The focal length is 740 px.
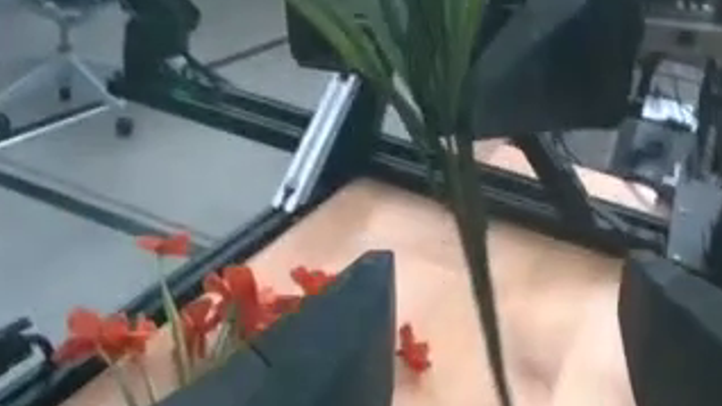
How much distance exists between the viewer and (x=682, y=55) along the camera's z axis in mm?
222

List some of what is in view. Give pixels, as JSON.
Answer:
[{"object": "stems", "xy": [446, 21]}]

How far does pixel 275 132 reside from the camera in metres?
0.729

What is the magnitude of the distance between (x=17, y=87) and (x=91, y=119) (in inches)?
10.68

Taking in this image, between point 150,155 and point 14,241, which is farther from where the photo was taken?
point 150,155

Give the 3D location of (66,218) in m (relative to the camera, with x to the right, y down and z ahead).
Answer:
(-0.768, 0.039, 2.048)

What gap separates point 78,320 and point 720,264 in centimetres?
48.0

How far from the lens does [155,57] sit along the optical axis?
30.01 inches

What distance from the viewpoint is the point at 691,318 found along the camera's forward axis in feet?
0.263

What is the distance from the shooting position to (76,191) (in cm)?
218.6

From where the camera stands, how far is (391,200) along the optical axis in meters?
0.660

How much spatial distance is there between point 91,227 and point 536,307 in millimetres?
1702

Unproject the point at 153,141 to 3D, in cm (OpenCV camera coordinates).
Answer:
(-68.4, -20.8, 255.0)

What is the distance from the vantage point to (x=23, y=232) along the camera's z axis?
1.969 metres

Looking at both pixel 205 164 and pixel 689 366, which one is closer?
pixel 689 366

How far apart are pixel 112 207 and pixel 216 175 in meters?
0.362

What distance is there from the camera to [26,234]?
196.0 centimetres

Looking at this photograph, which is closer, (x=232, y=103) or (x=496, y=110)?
(x=496, y=110)
